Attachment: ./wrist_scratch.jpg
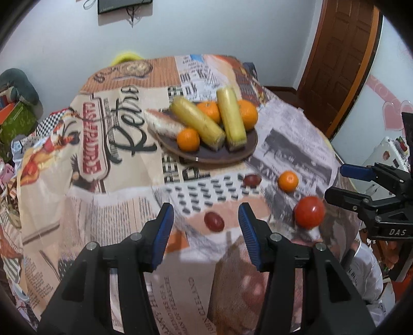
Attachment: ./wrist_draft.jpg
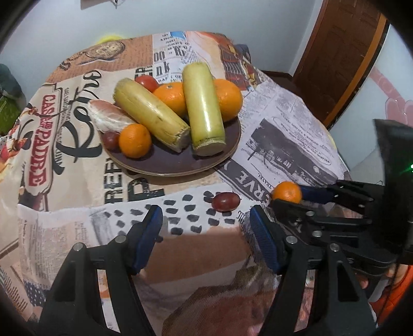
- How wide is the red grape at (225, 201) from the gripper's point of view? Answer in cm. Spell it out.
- two centimetres
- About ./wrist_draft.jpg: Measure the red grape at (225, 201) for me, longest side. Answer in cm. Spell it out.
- three centimetres
